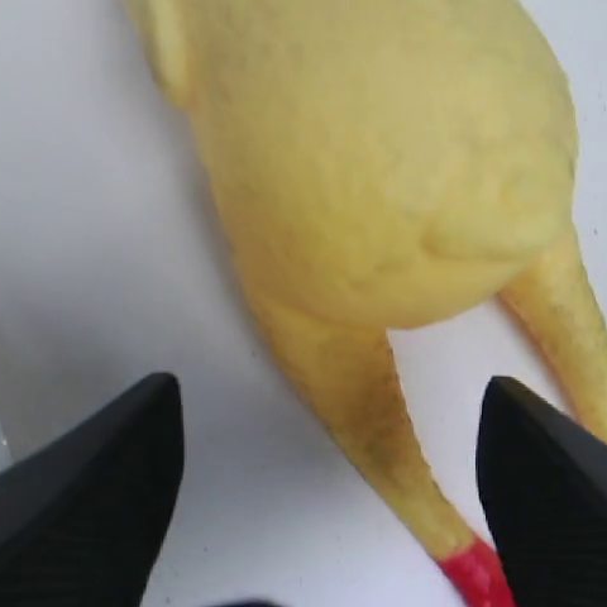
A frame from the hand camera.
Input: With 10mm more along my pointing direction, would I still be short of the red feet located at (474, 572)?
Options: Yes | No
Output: Yes
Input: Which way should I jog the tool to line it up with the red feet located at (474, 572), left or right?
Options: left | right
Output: right
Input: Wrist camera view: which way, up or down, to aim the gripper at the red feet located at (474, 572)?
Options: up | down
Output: down
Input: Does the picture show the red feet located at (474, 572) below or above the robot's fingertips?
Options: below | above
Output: below
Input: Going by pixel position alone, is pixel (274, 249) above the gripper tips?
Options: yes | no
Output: yes
